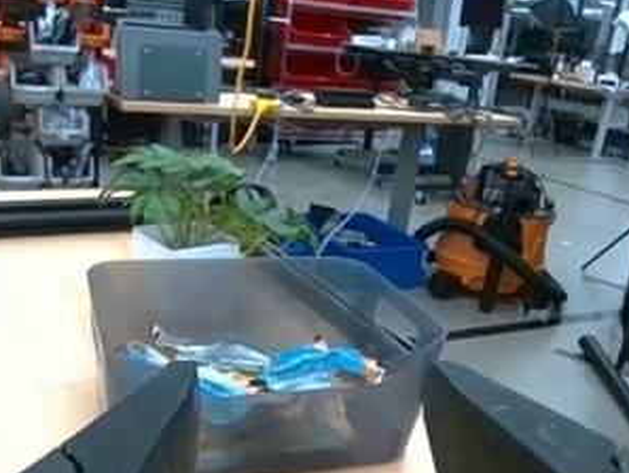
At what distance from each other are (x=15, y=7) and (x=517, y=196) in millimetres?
1954

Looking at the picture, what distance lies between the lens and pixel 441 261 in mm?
2959

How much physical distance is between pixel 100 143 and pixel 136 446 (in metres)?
2.32

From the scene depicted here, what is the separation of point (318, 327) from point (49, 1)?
74.24 inches

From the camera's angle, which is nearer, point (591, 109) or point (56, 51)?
point (56, 51)

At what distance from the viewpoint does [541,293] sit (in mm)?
2870

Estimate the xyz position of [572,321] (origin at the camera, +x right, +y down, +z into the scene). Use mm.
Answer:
(1044, 350, 2868)

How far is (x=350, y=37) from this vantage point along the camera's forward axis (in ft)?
15.25

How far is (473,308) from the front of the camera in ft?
9.44

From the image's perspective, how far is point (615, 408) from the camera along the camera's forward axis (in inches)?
87.45

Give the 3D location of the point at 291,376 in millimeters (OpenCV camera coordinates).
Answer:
(-15, 85, 412)

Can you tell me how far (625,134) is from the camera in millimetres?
5817

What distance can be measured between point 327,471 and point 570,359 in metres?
2.34

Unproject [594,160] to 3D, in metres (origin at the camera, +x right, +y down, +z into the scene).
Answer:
(2.206, -0.598, 5.681)

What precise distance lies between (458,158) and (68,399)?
3.62 m

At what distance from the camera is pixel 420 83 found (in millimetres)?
3579

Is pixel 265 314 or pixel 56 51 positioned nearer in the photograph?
pixel 265 314

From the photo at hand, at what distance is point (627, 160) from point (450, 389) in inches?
247.58

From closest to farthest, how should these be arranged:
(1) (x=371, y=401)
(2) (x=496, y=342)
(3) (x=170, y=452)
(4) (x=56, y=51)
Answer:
(3) (x=170, y=452), (1) (x=371, y=401), (4) (x=56, y=51), (2) (x=496, y=342)

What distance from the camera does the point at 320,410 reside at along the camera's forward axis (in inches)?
13.99

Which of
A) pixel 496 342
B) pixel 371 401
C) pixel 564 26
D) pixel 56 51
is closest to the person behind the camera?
pixel 371 401

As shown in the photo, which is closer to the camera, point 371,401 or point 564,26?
point 371,401

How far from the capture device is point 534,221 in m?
2.83
